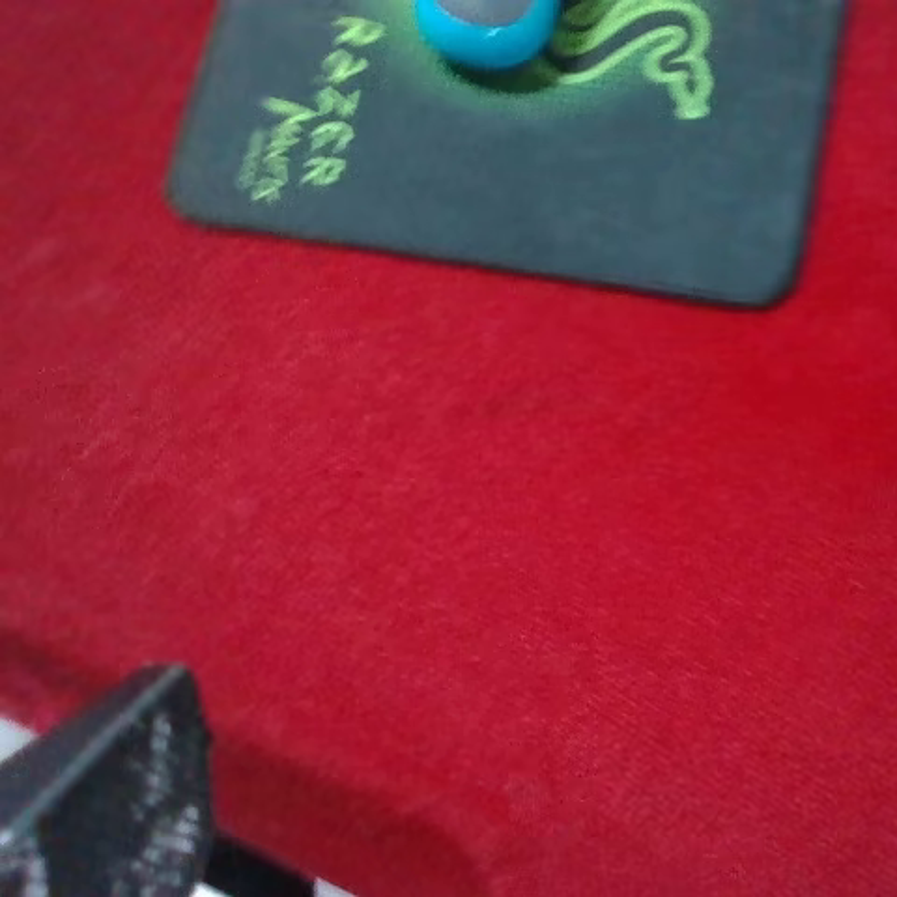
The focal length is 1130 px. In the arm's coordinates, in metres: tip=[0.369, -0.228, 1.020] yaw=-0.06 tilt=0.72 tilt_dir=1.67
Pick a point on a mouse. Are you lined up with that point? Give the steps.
Mouse: at (492, 36)
Spot straight below the gripper: (688, 791)
Gap right in the picture ≈ -0.064 m
Gap up in the picture ≈ 0.268 m
Picture right, in the arm's axes = (cos(yaw), sin(yaw)) = (cos(-0.06), sin(-0.06)) = (0.998, -0.060)
Picture up, in the arm's axes = (-sin(yaw), cos(yaw)) = (0.060, 0.998)
Move = gap right × picture right + gap up × picture up = -0.064 × (0.998, -0.060) + 0.268 × (0.060, 0.998) = (-0.048, 0.271) m
New position = tip + move = (0.369, -0.228) + (-0.048, 0.271) = (0.321, 0.043) m
Distance to move = √((-0.048)² + 0.271²) = 0.275 m
Lined up (within 0.02 m)? 0.275 ≥ 0.02, so no
